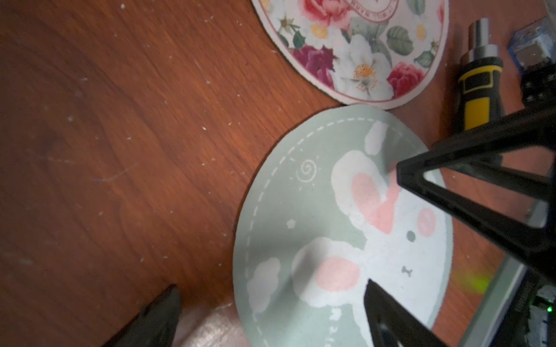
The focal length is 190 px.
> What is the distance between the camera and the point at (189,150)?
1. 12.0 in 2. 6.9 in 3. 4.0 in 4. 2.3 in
3
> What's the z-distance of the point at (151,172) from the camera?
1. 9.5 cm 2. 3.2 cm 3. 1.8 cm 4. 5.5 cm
1
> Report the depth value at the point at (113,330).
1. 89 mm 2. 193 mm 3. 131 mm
1
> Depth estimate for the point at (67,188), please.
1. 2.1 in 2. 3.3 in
2
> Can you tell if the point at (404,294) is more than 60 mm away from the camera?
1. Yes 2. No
1
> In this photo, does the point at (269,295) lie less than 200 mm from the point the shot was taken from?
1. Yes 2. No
1
